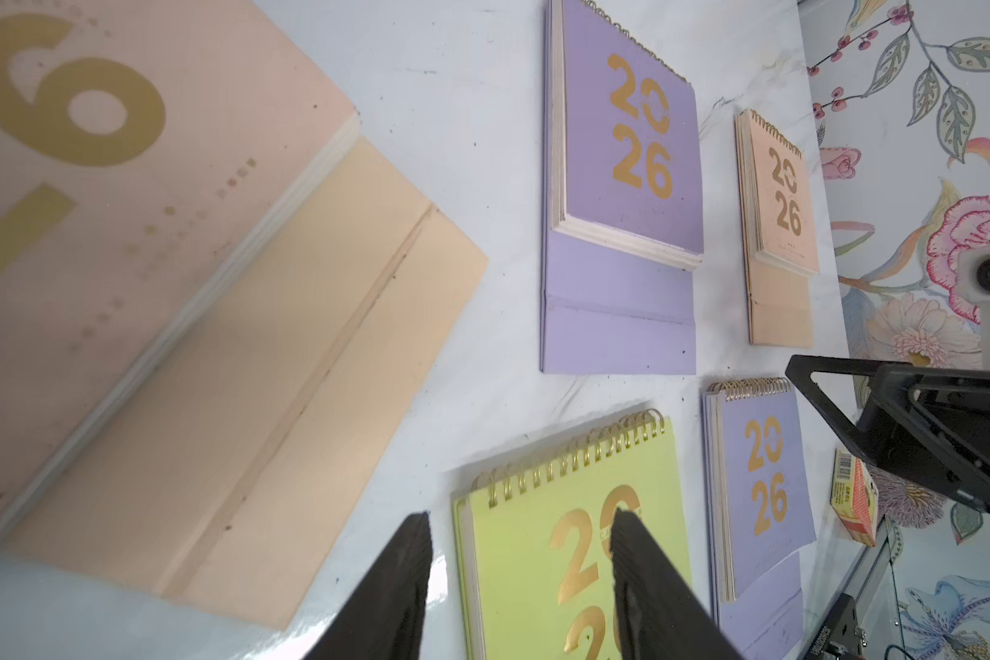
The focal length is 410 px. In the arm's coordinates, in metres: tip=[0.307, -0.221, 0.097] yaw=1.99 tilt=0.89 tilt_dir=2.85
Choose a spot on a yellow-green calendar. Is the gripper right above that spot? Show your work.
Yellow-green calendar: pixel (535, 518)
Going straight down, the gripper lands at: (387, 473)
Gap right in the image ≈ 0.065 m
Gap up in the image ≈ -0.024 m
Image right, in the arm's axes = (cos(yaw), sin(yaw)) = (cos(1.99), sin(1.99)) = (-0.407, 0.913)
Image up, in the arm's axes = (-sin(yaw), cos(yaw)) = (-0.913, -0.407)
Move = gap right × image right + gap up × image up = 0.065 × (-0.407, 0.913) + (-0.024) × (-0.913, -0.407) = (-0.005, 0.069) m
Goal = tip + move = (0.307, -0.221) + (-0.005, 0.069) = (0.302, -0.152) m
Length of the move = √((-0.005)² + 0.069²) = 0.069 m
Lined up (within 0.02 m)? 0.069 ≥ 0.02, so no
